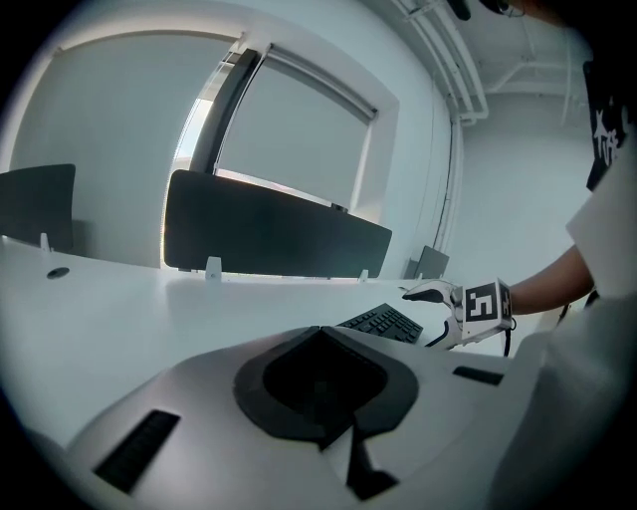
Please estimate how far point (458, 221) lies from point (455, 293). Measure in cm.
177.4

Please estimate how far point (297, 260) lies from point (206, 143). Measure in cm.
58.1

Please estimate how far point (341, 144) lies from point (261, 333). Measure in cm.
88.3

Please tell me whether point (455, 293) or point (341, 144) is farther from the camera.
point (341, 144)

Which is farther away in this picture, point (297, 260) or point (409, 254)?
point (409, 254)

